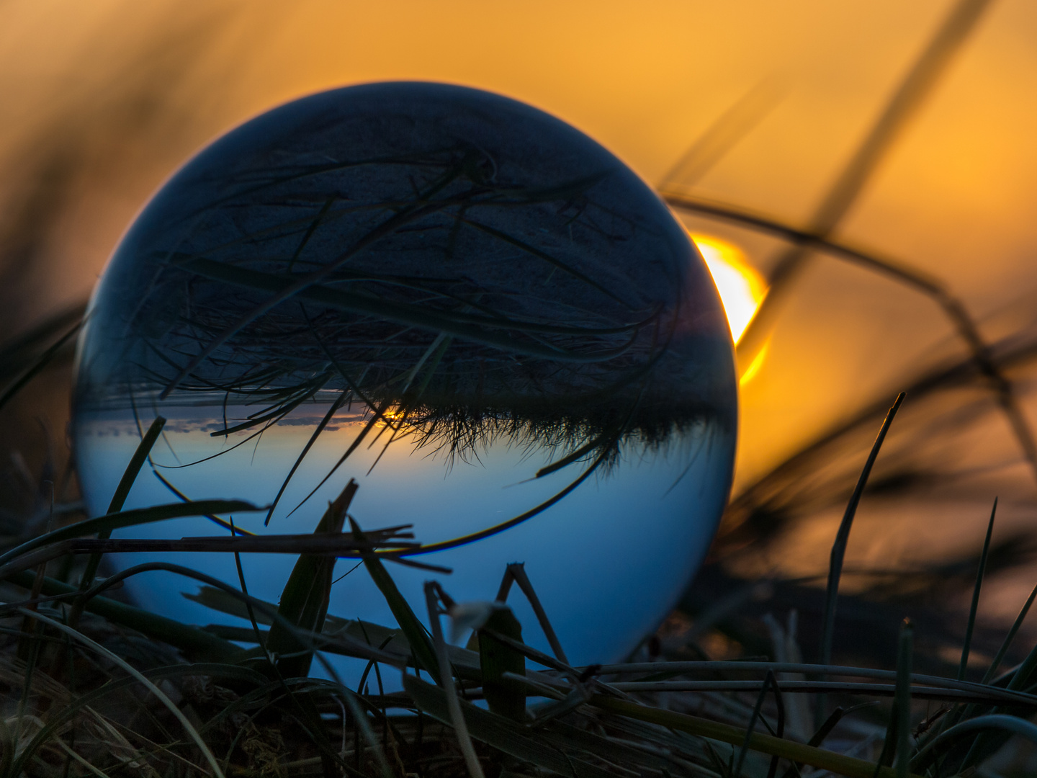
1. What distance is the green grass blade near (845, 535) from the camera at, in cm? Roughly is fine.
13 centimetres
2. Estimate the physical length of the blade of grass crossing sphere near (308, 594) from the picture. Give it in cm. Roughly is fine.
2 centimetres
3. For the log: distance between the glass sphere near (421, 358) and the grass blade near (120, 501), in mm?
38 millimetres
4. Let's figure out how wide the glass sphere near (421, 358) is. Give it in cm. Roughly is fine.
8 centimetres
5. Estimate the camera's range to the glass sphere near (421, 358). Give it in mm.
125 millimetres
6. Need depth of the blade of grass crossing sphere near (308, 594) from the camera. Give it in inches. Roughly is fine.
5 inches
